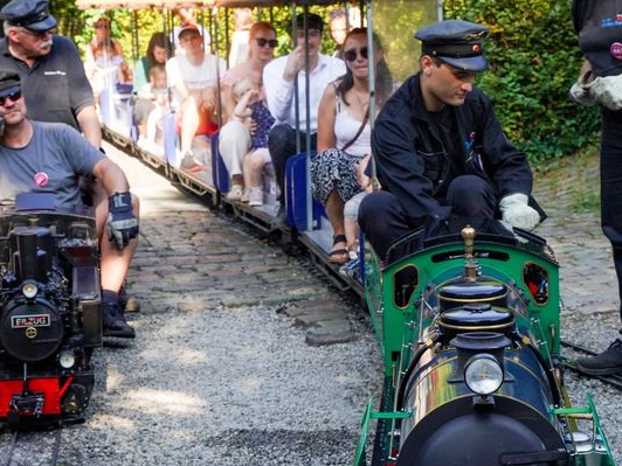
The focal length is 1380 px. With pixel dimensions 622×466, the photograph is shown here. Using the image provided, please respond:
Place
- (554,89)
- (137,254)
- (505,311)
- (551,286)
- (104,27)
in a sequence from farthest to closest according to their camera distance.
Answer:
(104,27) → (554,89) → (137,254) → (551,286) → (505,311)

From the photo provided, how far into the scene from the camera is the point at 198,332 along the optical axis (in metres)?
7.99

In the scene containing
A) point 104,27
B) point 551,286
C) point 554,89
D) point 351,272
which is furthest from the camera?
point 104,27

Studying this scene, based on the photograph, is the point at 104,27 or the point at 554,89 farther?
the point at 104,27

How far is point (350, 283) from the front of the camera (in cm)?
833

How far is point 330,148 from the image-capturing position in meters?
9.00

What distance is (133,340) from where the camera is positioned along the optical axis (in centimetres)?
781

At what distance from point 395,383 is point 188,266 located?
17.9 feet

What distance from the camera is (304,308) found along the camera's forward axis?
27.7 feet

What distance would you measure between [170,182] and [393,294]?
10363 millimetres

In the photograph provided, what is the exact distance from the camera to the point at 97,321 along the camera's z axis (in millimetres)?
6519

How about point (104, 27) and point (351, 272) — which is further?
point (104, 27)

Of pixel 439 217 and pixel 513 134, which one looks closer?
pixel 439 217

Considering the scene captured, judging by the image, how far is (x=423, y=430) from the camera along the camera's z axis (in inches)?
137

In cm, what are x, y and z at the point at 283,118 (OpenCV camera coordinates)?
(-21, -90, 1085)

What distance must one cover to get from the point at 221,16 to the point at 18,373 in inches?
406

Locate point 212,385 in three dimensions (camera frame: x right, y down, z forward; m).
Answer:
(-0.49, 0.76, 6.87)

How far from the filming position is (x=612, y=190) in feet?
21.0

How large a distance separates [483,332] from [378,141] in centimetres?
247

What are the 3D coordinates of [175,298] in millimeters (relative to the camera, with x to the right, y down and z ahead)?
(-861, 421, 8896)

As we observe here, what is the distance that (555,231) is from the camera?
1040 cm

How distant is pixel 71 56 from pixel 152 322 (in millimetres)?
1823

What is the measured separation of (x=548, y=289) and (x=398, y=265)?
56 cm
